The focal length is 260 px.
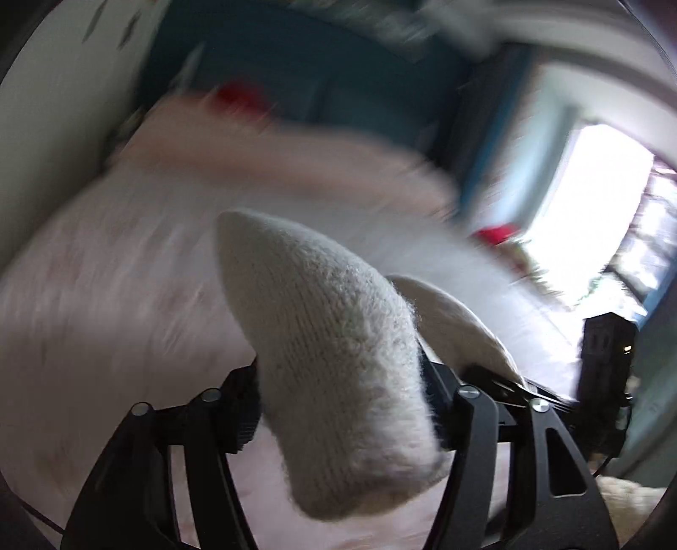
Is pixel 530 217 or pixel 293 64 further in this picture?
pixel 530 217

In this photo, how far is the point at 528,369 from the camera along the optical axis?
478 mm

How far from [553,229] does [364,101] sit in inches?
84.31

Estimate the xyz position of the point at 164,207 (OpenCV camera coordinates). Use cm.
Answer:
(-38.7, -15.8, 47.8)

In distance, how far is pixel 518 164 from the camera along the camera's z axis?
1642 millimetres

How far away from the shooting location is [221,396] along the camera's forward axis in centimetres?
7.5

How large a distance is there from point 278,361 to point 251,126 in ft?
3.217

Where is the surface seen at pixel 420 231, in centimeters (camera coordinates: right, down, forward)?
(34.4, -19.0, 102.3)

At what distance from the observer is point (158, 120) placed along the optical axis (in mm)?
625

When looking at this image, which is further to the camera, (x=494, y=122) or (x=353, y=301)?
(x=494, y=122)

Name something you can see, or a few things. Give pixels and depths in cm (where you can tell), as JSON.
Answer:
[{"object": "bright window", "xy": [593, 203]}, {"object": "pink bedspread", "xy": [105, 296]}, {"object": "cream knitted garment", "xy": [334, 360], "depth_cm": 7.6}, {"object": "red pillow", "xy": [240, 95], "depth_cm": 124.8}]

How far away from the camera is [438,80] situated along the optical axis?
58.26 inches

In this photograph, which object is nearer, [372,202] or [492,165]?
[372,202]

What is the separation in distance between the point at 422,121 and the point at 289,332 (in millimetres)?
2120

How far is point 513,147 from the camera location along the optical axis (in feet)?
4.989

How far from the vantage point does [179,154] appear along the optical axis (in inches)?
26.12

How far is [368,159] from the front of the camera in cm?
111.3

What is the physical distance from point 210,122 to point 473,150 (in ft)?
6.074
